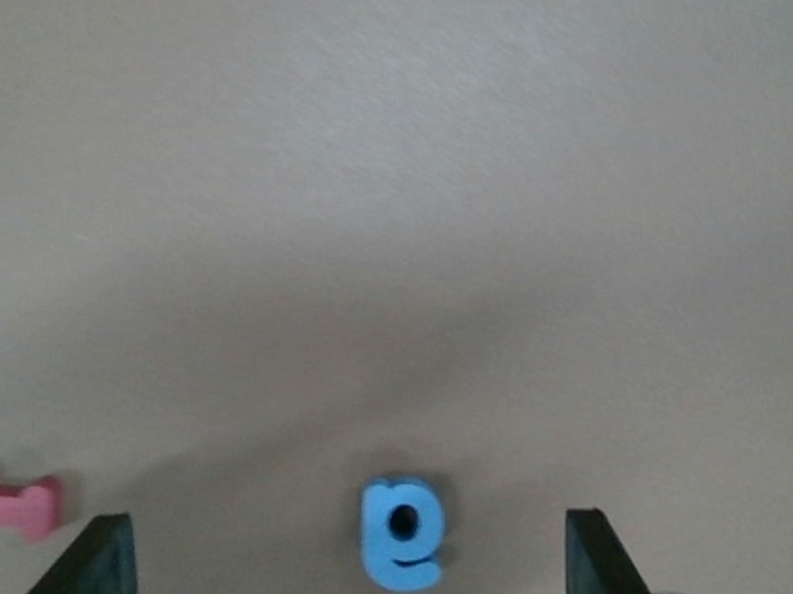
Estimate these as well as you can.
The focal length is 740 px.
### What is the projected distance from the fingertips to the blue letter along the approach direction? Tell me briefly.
5.2cm along the approach axis.

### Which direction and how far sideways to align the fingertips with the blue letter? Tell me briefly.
Approximately 1.2cm to the right.

